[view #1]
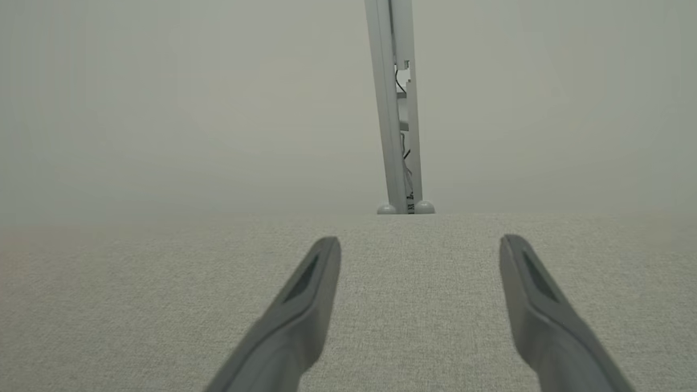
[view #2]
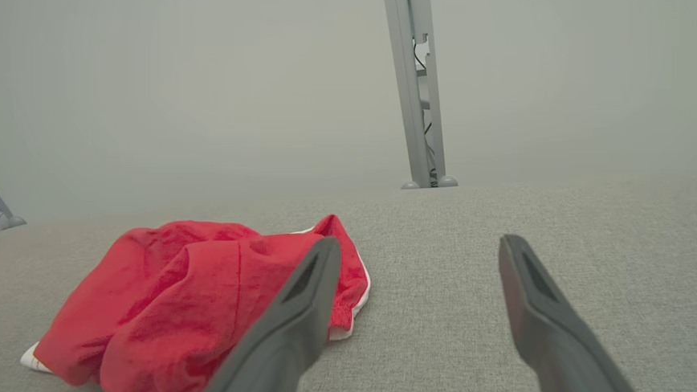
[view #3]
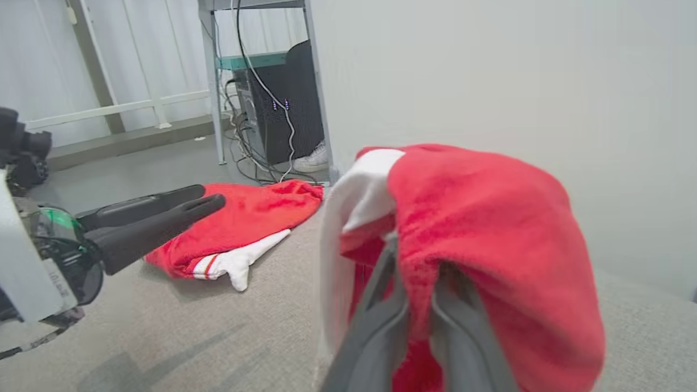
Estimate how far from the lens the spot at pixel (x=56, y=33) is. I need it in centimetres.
approx. 219.7 centimeters
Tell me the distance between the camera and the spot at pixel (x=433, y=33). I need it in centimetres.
approx. 79.3 centimeters
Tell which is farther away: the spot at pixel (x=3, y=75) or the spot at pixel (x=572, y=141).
the spot at pixel (x=3, y=75)
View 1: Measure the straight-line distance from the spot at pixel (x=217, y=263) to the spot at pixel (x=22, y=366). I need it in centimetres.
approx. 15.4 centimeters
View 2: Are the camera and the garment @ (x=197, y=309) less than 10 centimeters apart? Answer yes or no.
no
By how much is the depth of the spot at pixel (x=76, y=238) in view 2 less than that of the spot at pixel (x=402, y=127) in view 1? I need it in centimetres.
18.8 centimeters
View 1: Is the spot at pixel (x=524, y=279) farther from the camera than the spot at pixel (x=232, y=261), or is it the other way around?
the spot at pixel (x=232, y=261)
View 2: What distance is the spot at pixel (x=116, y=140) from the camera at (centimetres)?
approx. 88.3 centimeters
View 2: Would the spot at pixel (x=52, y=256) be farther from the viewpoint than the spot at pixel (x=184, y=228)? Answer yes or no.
yes
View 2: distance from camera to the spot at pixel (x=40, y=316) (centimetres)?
approx. 37.0 centimeters
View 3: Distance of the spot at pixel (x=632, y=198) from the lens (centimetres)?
approx. 57.7 centimeters
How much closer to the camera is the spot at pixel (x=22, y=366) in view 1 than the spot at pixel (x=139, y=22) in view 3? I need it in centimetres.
205.6 centimeters
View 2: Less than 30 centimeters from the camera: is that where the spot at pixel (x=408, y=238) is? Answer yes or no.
no
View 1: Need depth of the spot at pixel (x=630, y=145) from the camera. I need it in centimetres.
approx. 62.1 centimeters
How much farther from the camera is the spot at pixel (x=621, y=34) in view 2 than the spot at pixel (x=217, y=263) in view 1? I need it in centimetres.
16.7 centimeters
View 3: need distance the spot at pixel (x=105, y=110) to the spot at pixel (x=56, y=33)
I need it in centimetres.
approx. 40.9 centimeters
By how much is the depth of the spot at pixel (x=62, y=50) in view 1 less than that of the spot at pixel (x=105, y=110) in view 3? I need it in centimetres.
157.1 centimeters
